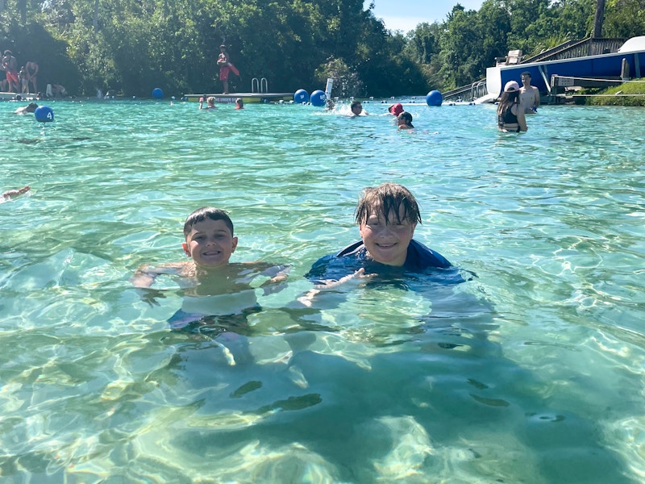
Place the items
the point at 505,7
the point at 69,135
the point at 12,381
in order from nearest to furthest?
the point at 12,381 < the point at 69,135 < the point at 505,7

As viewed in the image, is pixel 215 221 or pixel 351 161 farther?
pixel 351 161

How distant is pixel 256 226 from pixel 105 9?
47207mm

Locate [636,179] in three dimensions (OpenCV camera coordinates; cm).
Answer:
(425, -84, 796)

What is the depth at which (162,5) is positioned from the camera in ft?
150

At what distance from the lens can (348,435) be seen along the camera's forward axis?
2.33 meters

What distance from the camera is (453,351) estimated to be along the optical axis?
3.05m

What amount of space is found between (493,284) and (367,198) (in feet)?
3.89

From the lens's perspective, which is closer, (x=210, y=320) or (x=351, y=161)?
(x=210, y=320)

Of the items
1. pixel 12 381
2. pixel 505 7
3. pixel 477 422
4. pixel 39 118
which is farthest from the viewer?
pixel 505 7

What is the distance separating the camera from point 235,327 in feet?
11.1

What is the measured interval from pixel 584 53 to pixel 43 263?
3372 centimetres

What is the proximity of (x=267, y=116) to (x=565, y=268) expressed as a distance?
19101mm

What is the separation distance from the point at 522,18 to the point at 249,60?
28.4m

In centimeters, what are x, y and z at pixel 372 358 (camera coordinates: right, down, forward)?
(26, 59, 300)

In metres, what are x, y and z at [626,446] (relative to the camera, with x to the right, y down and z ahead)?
(1.17, 0.78, 2.26)

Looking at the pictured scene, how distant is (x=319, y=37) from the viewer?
5238 cm

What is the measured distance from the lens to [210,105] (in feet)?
88.3

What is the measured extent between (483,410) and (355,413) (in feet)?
1.78

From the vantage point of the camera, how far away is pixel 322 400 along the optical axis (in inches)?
103

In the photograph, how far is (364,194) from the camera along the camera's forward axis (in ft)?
12.3

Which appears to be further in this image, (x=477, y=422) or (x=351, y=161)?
(x=351, y=161)

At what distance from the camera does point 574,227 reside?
558 cm
